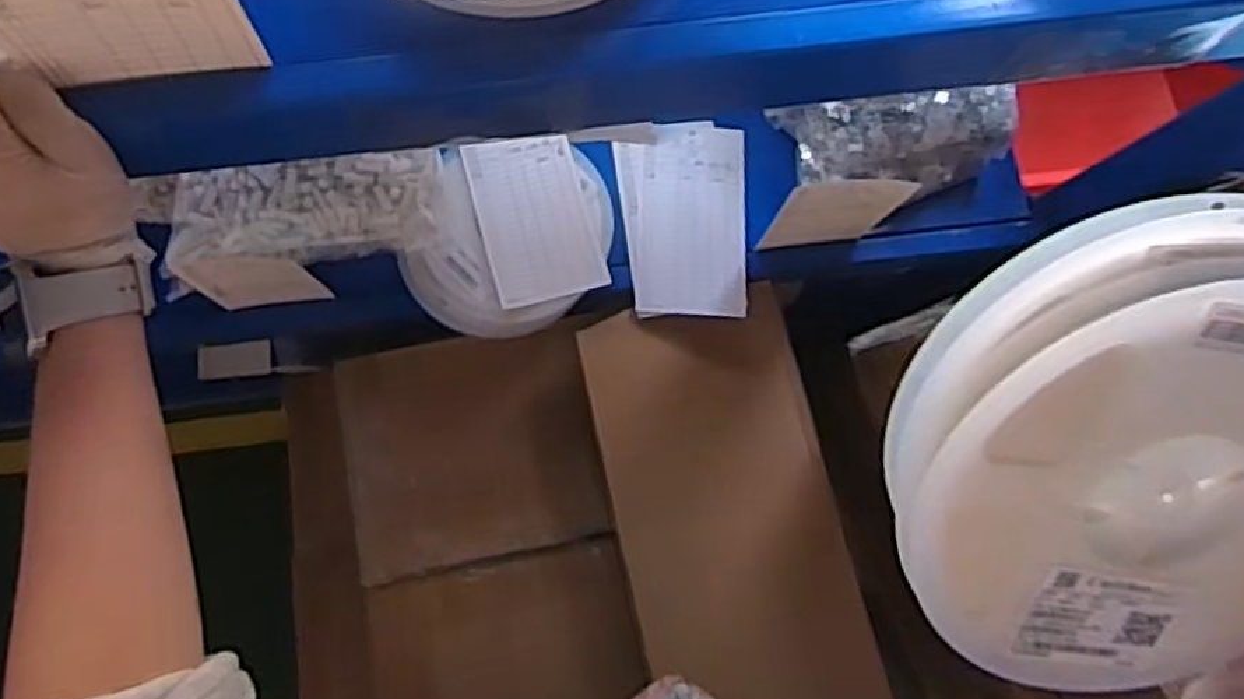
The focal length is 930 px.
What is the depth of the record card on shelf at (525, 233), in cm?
79.7
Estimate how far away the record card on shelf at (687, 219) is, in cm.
81.2
